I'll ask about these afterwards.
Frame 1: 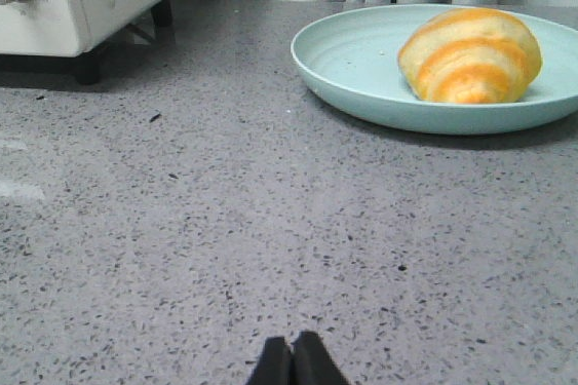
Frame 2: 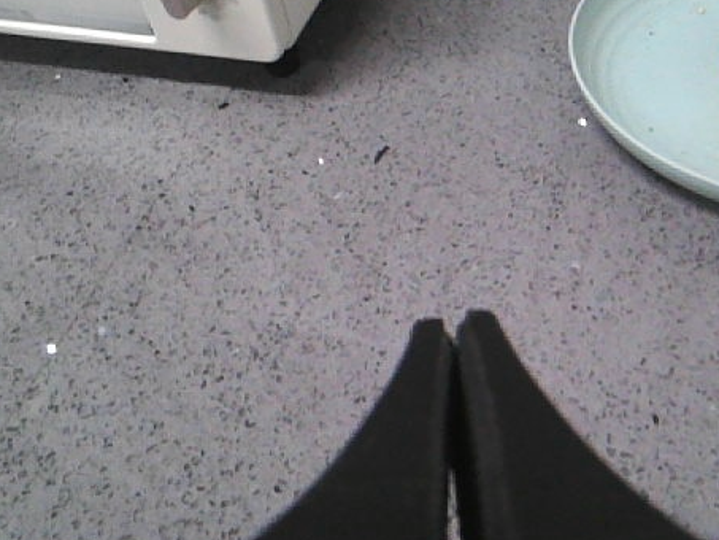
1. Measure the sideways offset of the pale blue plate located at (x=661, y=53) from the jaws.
Right: 10.4 centimeters.
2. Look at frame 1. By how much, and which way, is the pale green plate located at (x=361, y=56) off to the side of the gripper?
Right: 5.6 centimeters.
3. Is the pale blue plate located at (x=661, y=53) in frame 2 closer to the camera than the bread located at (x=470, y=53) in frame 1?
No.
